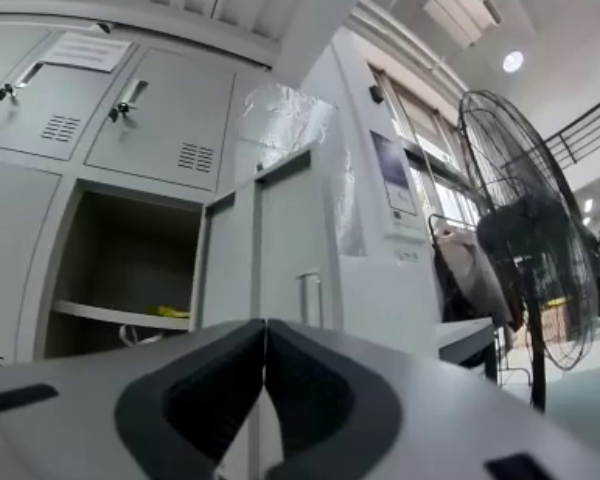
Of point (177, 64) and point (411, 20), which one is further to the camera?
point (411, 20)

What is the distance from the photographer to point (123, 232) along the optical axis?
19.52 inches

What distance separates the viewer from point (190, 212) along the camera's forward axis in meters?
0.445

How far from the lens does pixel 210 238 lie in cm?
38.9

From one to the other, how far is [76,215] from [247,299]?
34.6 cm

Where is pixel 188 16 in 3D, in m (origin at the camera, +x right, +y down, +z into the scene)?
(-0.662, -1.404, 0.978)

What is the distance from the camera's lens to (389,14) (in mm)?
2603

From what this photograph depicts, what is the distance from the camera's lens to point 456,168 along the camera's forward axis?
3.312 metres

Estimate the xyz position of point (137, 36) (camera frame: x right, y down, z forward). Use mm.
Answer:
(-947, -1211, 885)

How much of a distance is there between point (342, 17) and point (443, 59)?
3887 mm

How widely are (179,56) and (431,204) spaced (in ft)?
9.116

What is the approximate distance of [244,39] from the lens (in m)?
1.157

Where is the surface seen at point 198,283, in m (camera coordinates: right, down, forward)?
(-0.164, 0.074, 0.361)

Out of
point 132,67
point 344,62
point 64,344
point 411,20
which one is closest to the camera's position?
point 64,344

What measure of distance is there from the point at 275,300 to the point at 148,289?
45.2 cm

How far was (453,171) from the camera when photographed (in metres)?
3.096

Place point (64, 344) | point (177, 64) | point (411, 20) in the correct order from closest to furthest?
point (64, 344) → point (177, 64) → point (411, 20)

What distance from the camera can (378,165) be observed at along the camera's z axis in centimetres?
158.2

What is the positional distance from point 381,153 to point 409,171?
0.317m

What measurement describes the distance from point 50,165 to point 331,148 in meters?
0.780

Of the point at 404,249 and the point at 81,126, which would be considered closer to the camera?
the point at 81,126

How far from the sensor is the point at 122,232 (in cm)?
49.4

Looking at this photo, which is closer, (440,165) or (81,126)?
(81,126)
